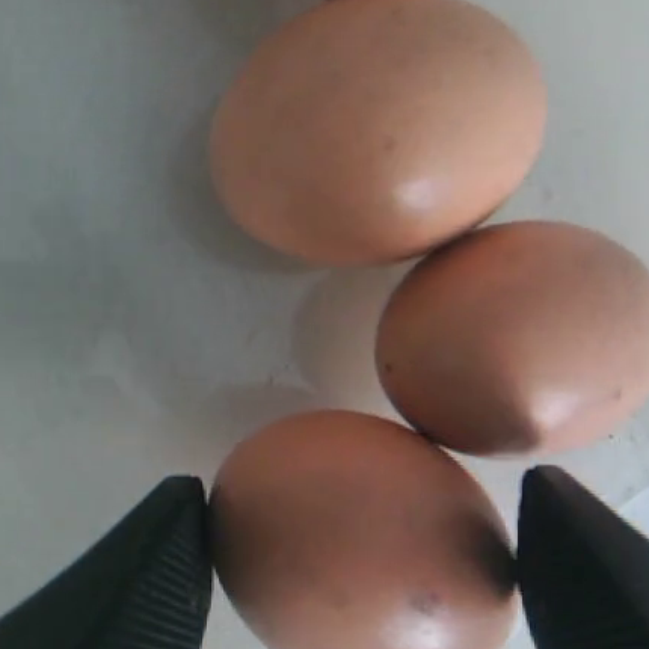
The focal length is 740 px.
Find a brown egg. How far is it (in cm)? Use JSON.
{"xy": [362, 556], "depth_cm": 10.2}
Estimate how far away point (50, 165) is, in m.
0.14
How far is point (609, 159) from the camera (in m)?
0.18
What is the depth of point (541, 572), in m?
0.10
